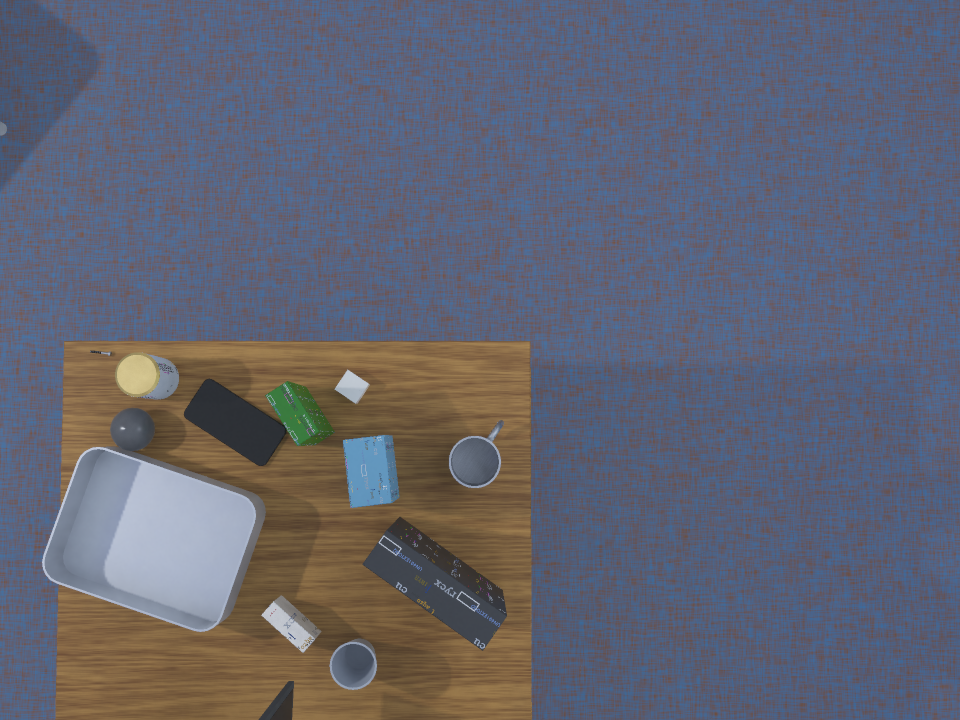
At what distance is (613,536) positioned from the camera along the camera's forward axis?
99.62 inches

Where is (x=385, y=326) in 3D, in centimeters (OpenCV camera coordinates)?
(-20.4, -7.2, 255.9)

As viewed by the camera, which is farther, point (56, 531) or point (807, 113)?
point (807, 113)

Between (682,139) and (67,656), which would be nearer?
(67,656)

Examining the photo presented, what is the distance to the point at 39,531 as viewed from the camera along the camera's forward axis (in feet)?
8.294

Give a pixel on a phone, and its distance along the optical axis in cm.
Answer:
[235, 422], 184.9 cm

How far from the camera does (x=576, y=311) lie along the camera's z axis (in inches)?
100.89

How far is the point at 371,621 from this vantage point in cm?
183.8

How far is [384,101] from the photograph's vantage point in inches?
102.06

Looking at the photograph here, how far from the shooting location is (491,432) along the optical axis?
5.816 feet

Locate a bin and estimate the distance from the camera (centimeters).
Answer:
(154, 537), 184.2 centimeters

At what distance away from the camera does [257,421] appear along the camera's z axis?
1850mm

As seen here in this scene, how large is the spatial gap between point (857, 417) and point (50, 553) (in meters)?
1.658

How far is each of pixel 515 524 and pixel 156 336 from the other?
1.079 m

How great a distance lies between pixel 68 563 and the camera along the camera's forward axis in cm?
183.9

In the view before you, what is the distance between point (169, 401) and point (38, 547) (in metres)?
0.873

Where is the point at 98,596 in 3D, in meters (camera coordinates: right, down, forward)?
(-0.567, 0.351, 1.757)

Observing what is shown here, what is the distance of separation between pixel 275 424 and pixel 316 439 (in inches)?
4.48
